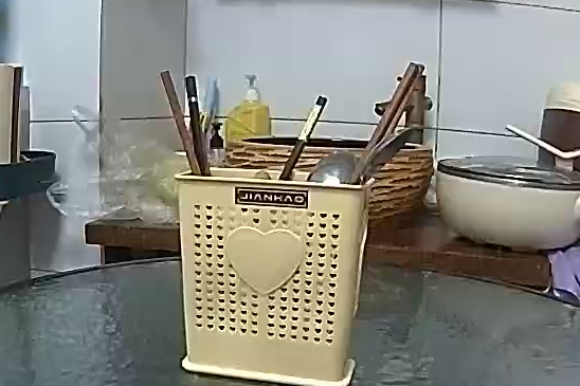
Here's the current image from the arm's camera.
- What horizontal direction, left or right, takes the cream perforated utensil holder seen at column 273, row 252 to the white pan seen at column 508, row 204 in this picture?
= right
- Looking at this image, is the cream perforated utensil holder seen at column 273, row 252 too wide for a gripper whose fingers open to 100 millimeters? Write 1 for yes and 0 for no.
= 1
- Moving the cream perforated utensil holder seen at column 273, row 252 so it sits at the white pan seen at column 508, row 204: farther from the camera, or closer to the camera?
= farther
